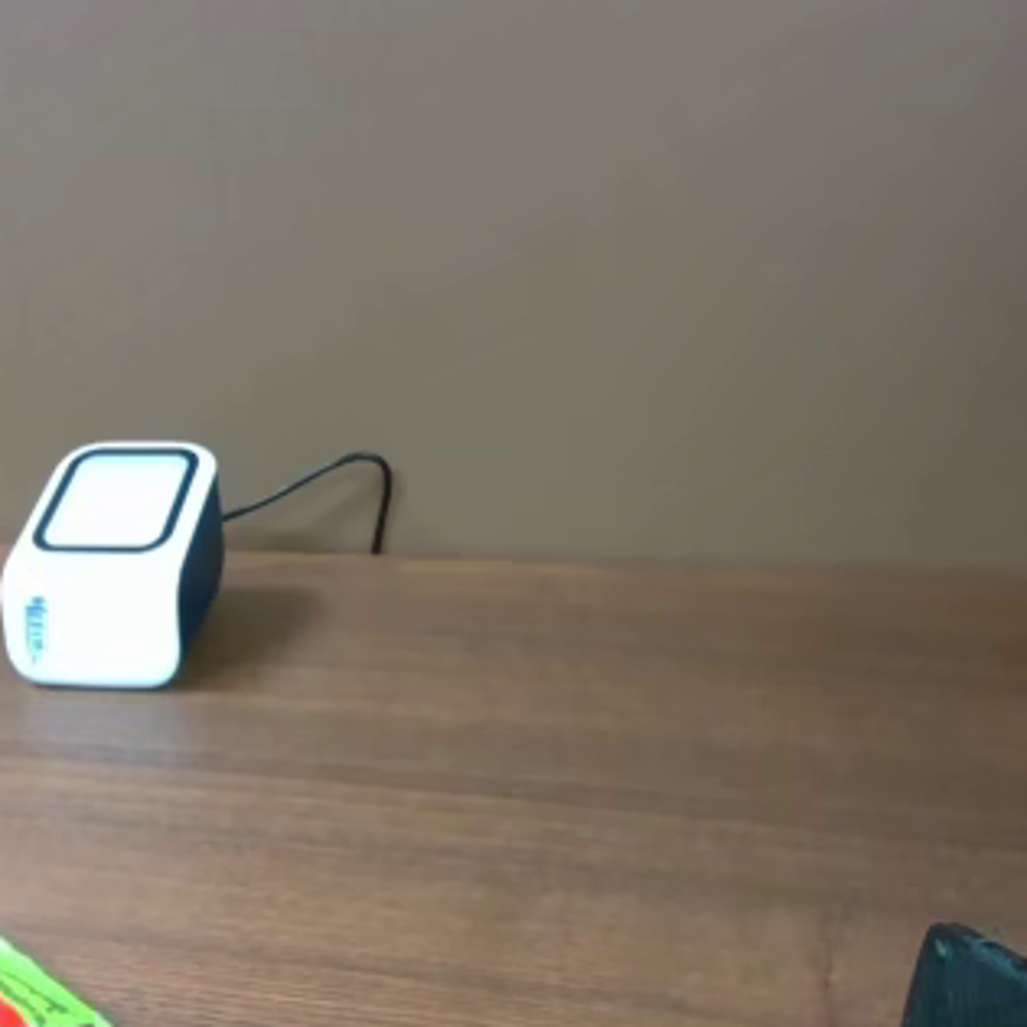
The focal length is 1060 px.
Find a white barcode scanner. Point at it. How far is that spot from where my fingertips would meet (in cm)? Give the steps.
Where the fingertips would meet: pixel (395, 972), depth: about 9.5 cm
White barcode scanner: pixel (122, 542), depth: about 50.9 cm
Forward = object depth - fingertip depth = 50.9 - 9.5 = 41.4 cm
Right of the fingertips: about -13.2 cm
Down from the fingertips: about -5.4 cm
Straight-line distance = sqrt(forward^2 + right^2 + down^2) = sqrt(41.4^2 + (-13.2)^2 + (-5.4)^2) = 43.8 cm
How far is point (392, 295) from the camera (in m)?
0.580
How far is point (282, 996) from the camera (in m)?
0.334
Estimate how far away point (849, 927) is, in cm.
35.1
